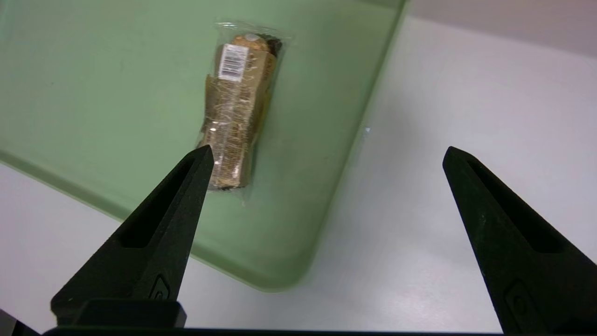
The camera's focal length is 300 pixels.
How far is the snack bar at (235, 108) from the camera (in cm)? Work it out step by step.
True size ≈ 4.3 cm
Edges: (205, 102), (265, 114)
Size in the image = √((265 − 205)² + (114 − 102)²) = 61 px
Distance from the camera = focal length × true size / size in the image = 300 × 4.3 / 61 = 21.1 cm
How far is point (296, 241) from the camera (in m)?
0.231
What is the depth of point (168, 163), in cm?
25.6
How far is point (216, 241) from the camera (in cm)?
24.5
